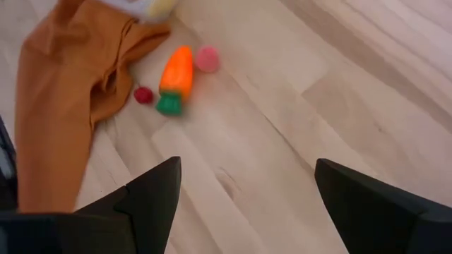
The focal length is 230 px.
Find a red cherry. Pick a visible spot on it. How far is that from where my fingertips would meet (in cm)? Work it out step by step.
Where the fingertips would meet: at (246, 168), depth ≈ 10.9 cm
Red cherry: at (143, 94), depth ≈ 30.0 cm
Ahead = object depth - fingertip depth = 30.0 - 10.9 = 19.1 cm
Right of the fingertips ≈ -11.5 cm
Down from the fingertips ≈ -6.3 cm
Distance = √(ahead² + right² + down²) = √(19.1² + (-11.5)² + (-6.3)²) = 23.2 cm
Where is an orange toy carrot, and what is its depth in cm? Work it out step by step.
Position in the image: (176, 82)
Edges: (168, 114), (185, 46)
Apparent size = √((185 - 168)² + (114 - 46)²) = 70 px
True size ≈ 9.0 cm
Depth = focal length · true size / apparent size = 230 · 9.0 / 70 = 29.6 cm
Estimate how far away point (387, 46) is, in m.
0.255
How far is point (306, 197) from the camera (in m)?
0.248
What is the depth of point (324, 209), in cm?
24.1
